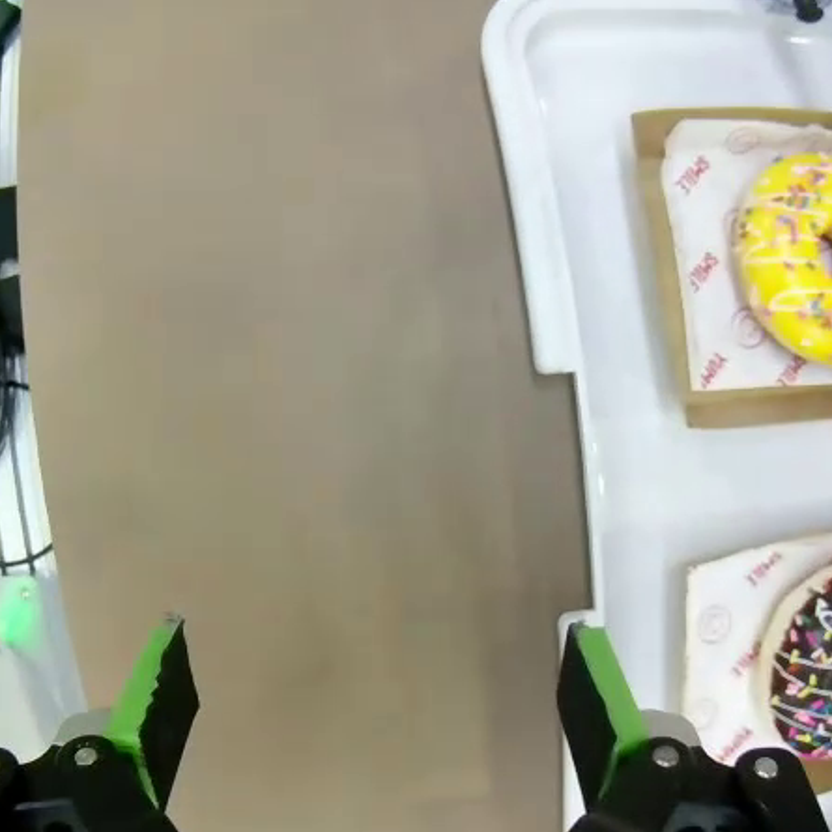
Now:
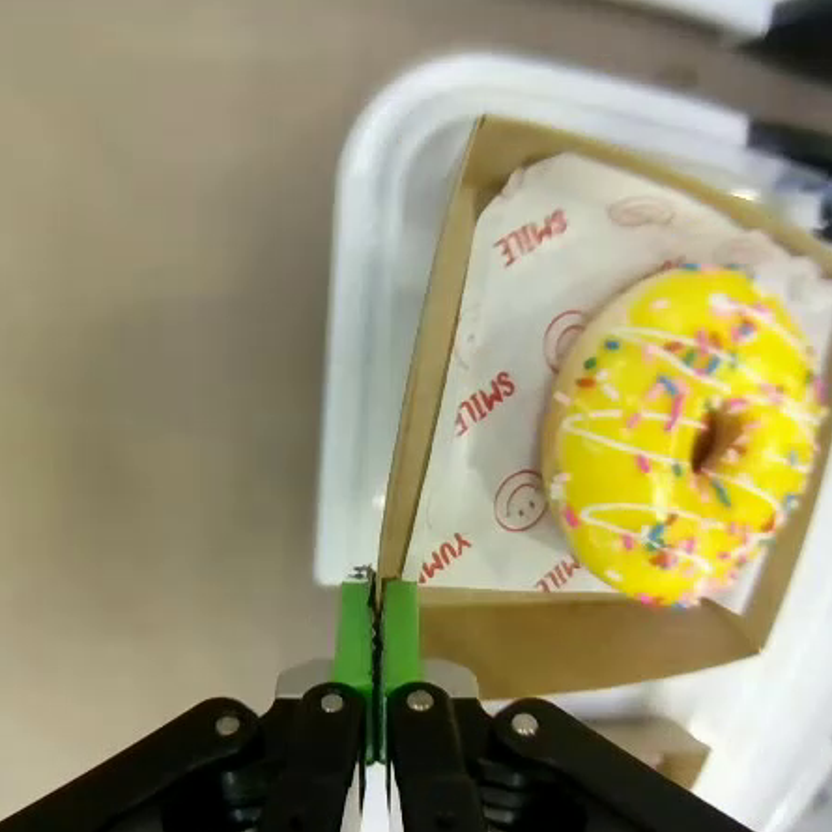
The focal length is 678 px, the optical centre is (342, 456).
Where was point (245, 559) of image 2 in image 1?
[470, 411]
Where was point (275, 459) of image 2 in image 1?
[481, 304]
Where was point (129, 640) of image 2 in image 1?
[363, 536]
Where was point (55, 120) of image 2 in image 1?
[259, 86]
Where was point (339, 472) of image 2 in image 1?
[540, 267]
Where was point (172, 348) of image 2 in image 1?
[380, 228]
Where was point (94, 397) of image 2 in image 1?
[316, 284]
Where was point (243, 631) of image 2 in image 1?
[478, 495]
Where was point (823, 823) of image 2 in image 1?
out of view
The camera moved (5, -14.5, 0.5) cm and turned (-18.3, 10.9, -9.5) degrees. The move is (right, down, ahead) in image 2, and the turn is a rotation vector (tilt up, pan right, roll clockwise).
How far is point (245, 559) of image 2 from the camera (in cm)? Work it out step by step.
Match in image 1: (470, 411)
Lens distortion: small
With the camera's turn undone = (470, 411) rotated by (18.3, -10.9, 9.5) degrees = (368, 197)
Shift in y = 197 − 559 = -362 px
Pixels from centre = 197 − 456 = -259 px
Depth = (focal length × move down − pixels from centre × move ahead) / shift = (678 × (-14.5) − (-259) × 0.5) / (-362) = (-9831 − (-129.5)) / (-362) = -9701.5 / (-362) = 26.8 cm
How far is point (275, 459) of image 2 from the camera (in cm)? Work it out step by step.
Match in image 1: (481, 304)
Lens distortion: small
With the camera's turn undone = (481, 304) rotated by (18.3, -10.9, 9.5) degrees = (404, 76)
Shift in y = 76 − 459 = -383 px
Pixels from centre = 76 − 456 = -380 px
Depth = (focal length × move down − pixels from centre × move ahead) / shift = (678 × (-14.5) − (-380) × 0.5) / (-383) = (-9831 − (-190)) / (-383) = -9641 / (-383) = 25.2 cm
